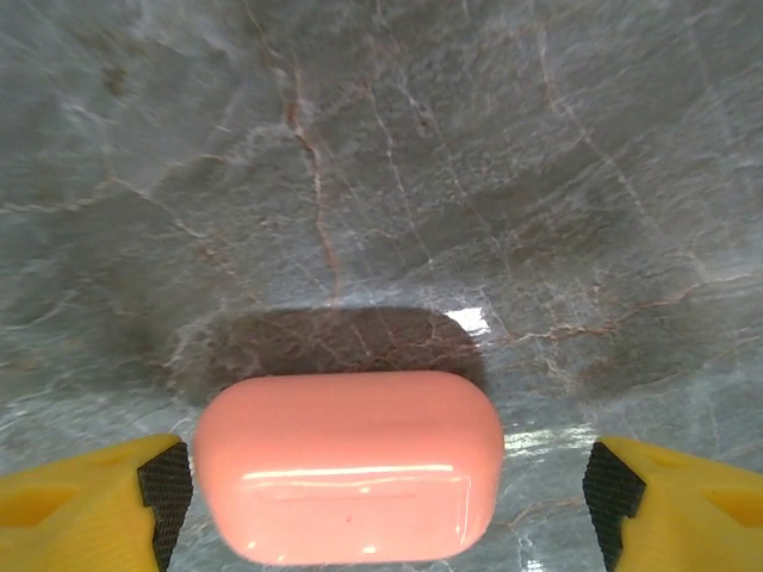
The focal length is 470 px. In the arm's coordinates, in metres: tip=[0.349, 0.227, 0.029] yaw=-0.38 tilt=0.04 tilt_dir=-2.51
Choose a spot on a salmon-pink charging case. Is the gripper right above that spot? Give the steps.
Salmon-pink charging case: at (342, 467)
Where the gripper would land: (388, 457)
Error right in the image ≈ -0.008 m
Error up in the image ≈ 0.007 m (as if seen from straight overhead; perspective puts the point's pixel below the landing spot)
Image right, in the arm's axes = (cos(yaw), sin(yaw)) = (cos(-0.38), sin(-0.38)) = (0.929, -0.371)
Image up, in the arm's axes = (-sin(yaw), cos(yaw)) = (0.371, 0.929)
Move = error right · image right + error up · image up = -0.008 · (0.929, -0.371) + 0.007 · (0.371, 0.929) = (-0.005, 0.009) m
Target = tip + move = (0.349, 0.227) + (-0.005, 0.009) = (0.344, 0.236) m
Length of the move = √((-0.005)² + 0.009²) = 0.010 m
Lined up (within 0.02 m)? 0.010 < 0.02, so yes
